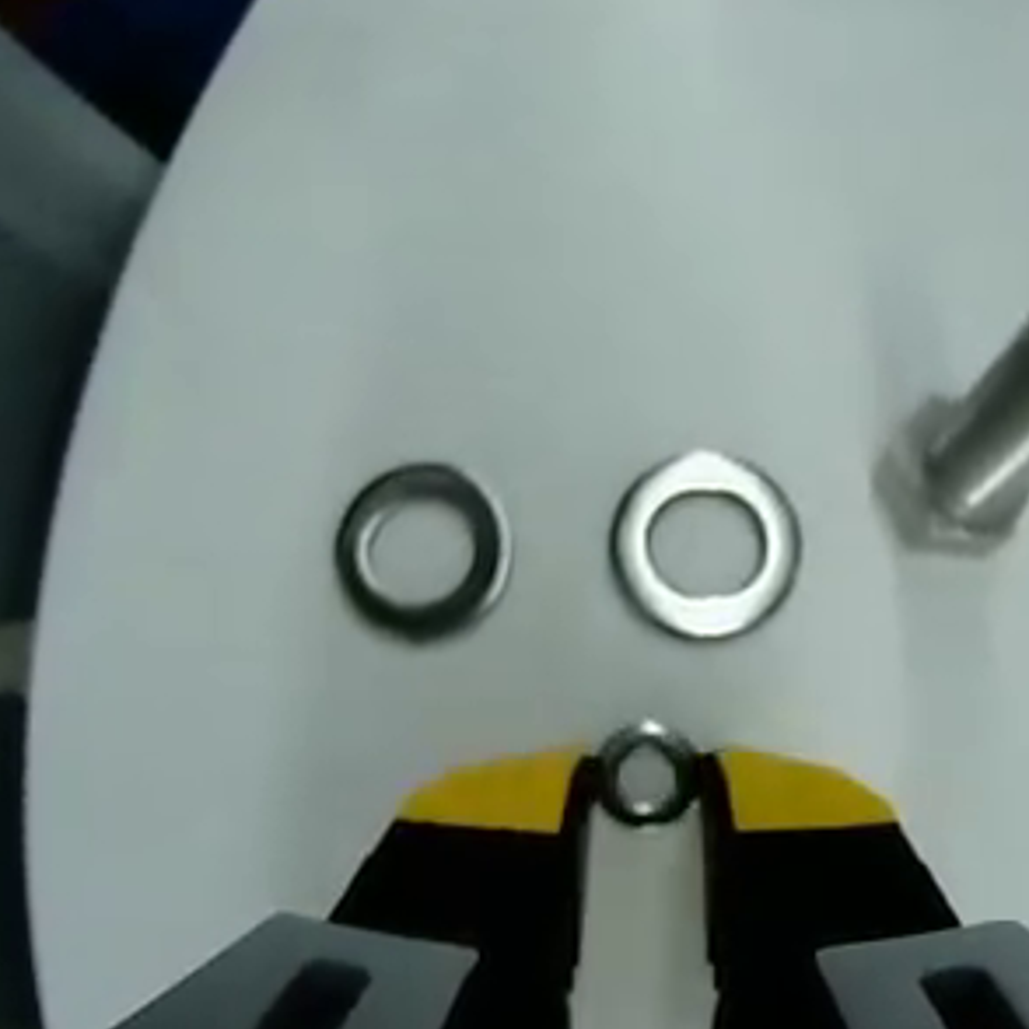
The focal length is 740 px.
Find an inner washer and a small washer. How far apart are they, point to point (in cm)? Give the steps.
Inner washer: at (705, 470), depth ≈ 14.5 cm
Small washer: at (425, 484), depth ≈ 14.5 cm
Gap across the image ≈ 5.6 cm
Depth gap = 14.5 - 14.5 = 0.0 cm
Straight-line distance = √(gap across the image² + depth gap²) = √(5.6² + 0.0²) = 5.6 cm
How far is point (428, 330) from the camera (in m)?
0.162
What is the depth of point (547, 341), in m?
0.160
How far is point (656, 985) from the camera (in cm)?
10.5
